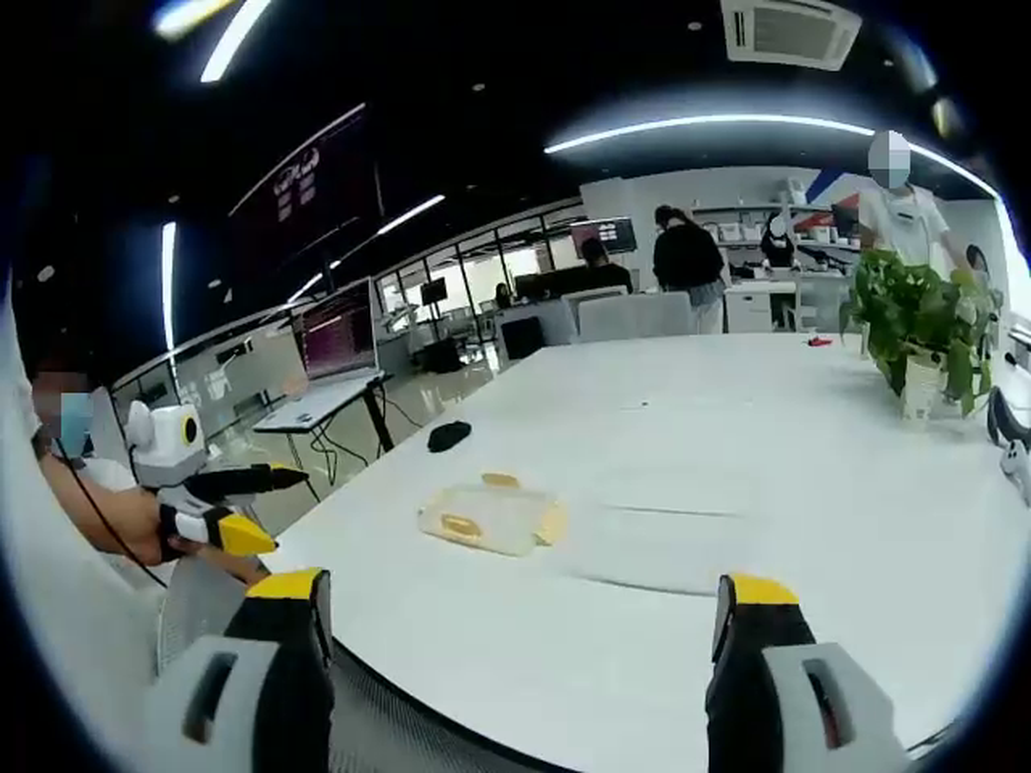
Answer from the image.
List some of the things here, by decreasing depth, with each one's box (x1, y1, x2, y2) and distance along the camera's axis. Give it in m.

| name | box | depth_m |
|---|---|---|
| computer monitor | [420, 277, 448, 306] | 4.715 |
| computer monitor | [570, 217, 638, 259] | 2.771 |
| white drawer cabinet | [725, 291, 773, 333] | 2.229 |
| white desk | [725, 280, 796, 333] | 2.194 |
| white office chair | [562, 285, 627, 337] | 2.153 |
| white office chair | [580, 293, 694, 343] | 1.125 |
| computer monitor | [295, 279, 377, 380] | 0.797 |
| black computer mouse | [427, 420, 472, 453] | 0.663 |
| white desk | [253, 372, 395, 486] | 0.649 |
| clear plastic tray | [419, 485, 557, 556] | 0.407 |

